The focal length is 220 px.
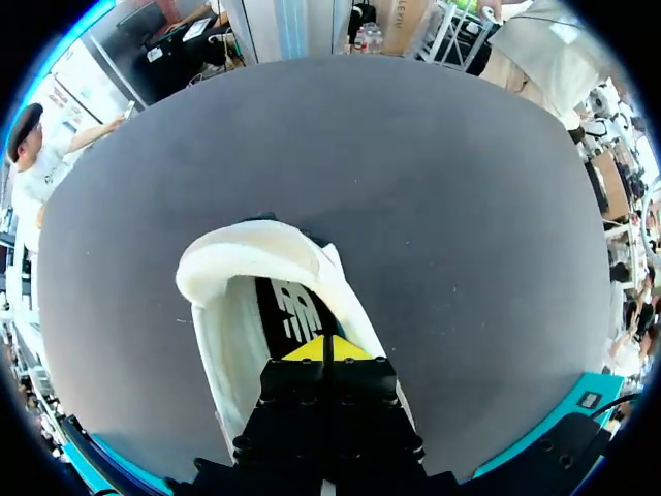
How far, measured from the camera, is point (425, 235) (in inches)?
7.34

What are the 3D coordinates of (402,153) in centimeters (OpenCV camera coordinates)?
(7.6, -10.3, 20.1)

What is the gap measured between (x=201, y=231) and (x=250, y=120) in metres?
0.138

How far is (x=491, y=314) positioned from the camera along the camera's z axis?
17.4 centimetres

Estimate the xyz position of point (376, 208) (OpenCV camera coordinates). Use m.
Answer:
(0.043, -0.040, 0.190)

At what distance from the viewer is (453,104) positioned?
0.220m

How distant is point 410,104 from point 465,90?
0.146 meters

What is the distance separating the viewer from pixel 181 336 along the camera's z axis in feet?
0.547

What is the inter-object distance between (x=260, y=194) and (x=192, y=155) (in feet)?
0.367

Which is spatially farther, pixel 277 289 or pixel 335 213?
pixel 335 213

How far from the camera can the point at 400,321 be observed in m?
0.174

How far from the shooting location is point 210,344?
0.089 meters

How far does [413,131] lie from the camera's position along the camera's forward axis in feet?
0.678

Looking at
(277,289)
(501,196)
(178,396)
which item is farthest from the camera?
(501,196)

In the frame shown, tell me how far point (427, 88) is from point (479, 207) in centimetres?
19.0

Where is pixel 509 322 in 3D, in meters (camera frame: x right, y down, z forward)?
(0.202, 0.078, 0.172)

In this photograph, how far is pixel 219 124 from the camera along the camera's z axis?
0.678 ft

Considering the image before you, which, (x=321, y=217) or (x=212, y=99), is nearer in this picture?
(x=321, y=217)

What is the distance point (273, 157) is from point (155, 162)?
171 millimetres

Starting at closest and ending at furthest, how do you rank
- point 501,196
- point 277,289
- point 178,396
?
point 277,289
point 178,396
point 501,196

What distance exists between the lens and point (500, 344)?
0.169m

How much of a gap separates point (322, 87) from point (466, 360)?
34.9 centimetres

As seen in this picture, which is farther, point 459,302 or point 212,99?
point 212,99
